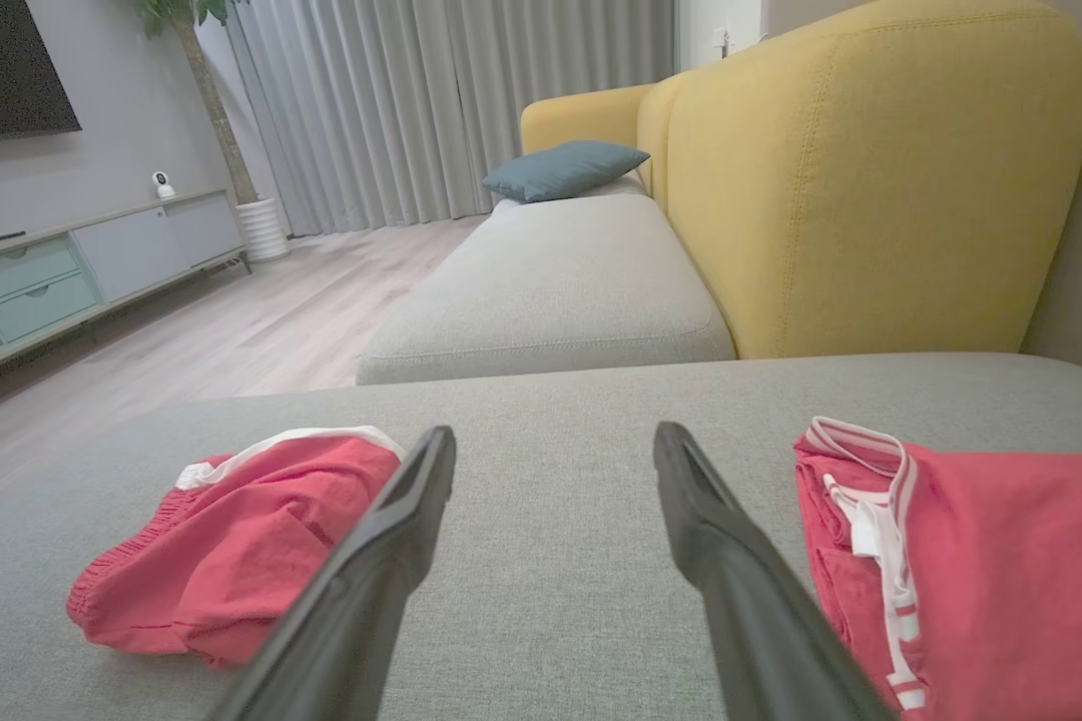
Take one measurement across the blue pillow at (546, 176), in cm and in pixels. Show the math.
Real span ≈ 51.0 cm
Edges: (496, 192), (636, 149)
Span in pixels = √((636 − 496)² + (192 − 149)²) = 146 px
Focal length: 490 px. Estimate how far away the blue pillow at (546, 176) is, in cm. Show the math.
Depth = focal length × real span / span in pixels = 490 × 51.0 / 146 = 171.2 cm
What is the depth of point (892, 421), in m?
0.365
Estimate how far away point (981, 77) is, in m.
0.433
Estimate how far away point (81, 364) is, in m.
1.922
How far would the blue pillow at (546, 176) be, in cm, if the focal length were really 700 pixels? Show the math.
Depth = focal length × real span / span in pixels = 700 × 51.0 / 146 = 244.5 cm
